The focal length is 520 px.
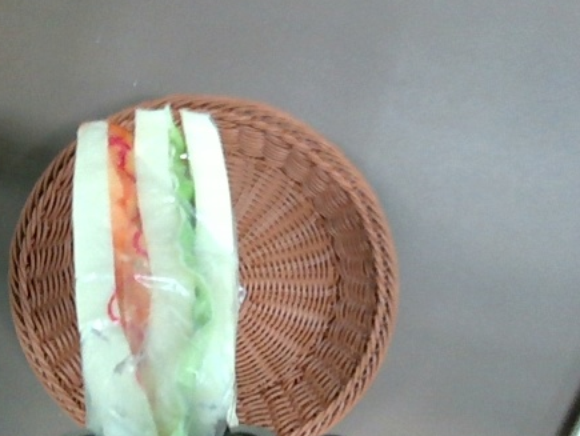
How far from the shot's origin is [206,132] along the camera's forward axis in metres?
0.17

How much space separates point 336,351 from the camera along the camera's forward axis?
425 mm

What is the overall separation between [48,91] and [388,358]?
0.36 metres

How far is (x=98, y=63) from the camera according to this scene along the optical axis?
1.322ft

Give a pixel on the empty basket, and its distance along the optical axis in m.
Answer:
(307, 272), 0.426 m

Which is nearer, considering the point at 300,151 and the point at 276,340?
the point at 300,151

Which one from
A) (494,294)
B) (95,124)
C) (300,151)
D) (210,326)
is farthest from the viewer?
(494,294)

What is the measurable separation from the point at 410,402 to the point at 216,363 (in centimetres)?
36.9

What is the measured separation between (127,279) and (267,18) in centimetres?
31.5

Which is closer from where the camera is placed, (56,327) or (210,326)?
(210,326)

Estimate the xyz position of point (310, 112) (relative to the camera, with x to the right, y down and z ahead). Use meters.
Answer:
(0.015, -0.085, 0.422)

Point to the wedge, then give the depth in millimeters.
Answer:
[156,314], 145 millimeters

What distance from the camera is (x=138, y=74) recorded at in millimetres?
407

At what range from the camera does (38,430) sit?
449mm

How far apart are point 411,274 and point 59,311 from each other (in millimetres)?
295

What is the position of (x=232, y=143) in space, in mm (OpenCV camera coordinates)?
(-44, -57, 393)

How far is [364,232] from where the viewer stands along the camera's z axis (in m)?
0.39

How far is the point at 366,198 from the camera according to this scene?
1.238ft

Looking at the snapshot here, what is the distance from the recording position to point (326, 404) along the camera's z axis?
1.342ft
